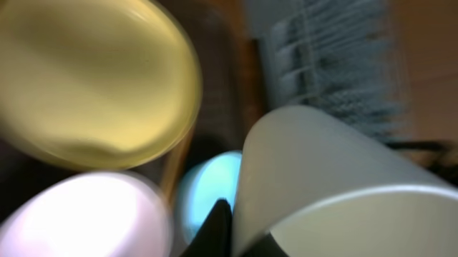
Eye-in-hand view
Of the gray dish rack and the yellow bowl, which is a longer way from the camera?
The gray dish rack
